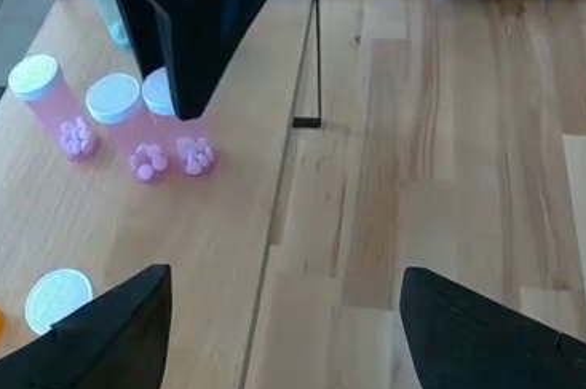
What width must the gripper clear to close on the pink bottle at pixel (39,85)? 0.023 meters
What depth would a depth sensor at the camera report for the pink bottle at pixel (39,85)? 0.261 meters
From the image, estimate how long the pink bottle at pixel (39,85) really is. 0.063 meters
